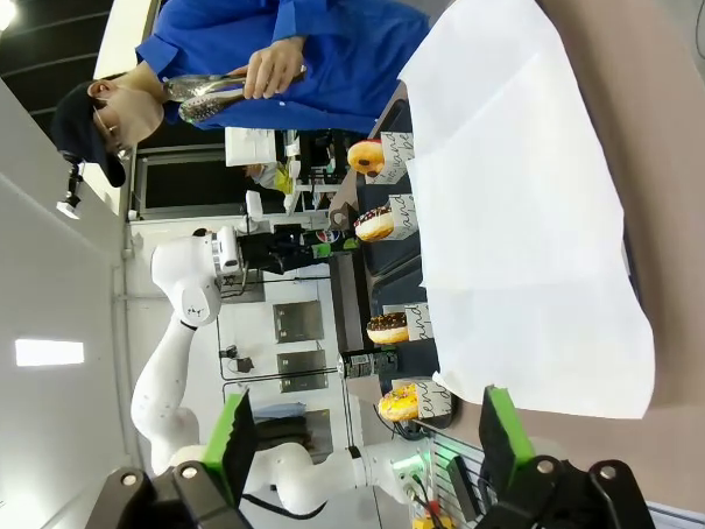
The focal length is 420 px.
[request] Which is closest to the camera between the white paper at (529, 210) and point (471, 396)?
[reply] That would be the white paper at (529, 210).
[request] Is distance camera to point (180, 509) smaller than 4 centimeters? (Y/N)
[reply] N
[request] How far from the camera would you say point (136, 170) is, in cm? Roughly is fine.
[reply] About 394 centimeters.
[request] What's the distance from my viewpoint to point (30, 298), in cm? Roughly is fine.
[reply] Estimated at 209 centimeters.
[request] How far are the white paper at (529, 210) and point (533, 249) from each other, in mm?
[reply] roughly 38 millimeters
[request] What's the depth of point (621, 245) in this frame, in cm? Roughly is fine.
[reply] 26 centimeters, roughly.
